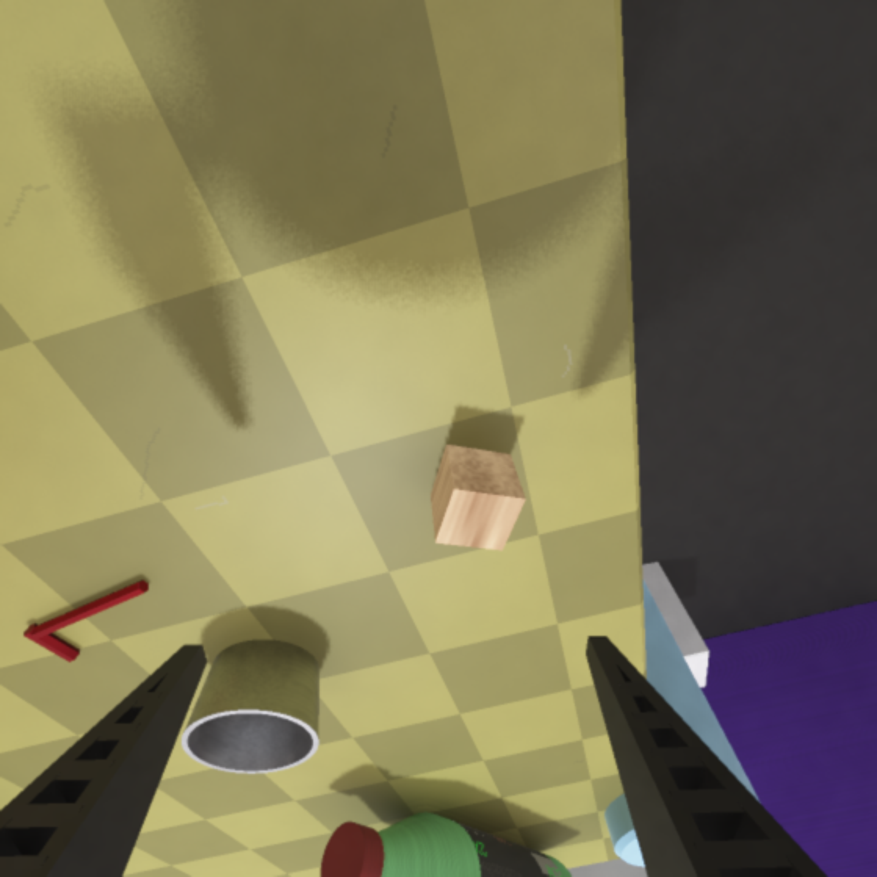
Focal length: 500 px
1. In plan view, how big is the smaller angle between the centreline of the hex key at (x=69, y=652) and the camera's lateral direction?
roughly 25 deg
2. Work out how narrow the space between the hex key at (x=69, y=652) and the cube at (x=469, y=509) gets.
roughly 95 millimetres
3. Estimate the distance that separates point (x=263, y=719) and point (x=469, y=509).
roughly 137 millimetres
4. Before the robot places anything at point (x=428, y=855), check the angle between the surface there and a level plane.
roughly 84 deg
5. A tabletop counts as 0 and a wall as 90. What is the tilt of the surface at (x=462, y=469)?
roughly 90 deg
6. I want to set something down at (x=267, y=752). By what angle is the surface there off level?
roughly 85 deg
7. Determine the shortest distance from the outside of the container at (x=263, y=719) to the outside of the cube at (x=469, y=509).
roughly 84 millimetres
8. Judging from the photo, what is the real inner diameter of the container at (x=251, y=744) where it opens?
roughly 41 millimetres
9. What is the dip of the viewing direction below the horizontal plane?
roughly 55 deg
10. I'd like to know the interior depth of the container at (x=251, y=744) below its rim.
roughly 20 millimetres
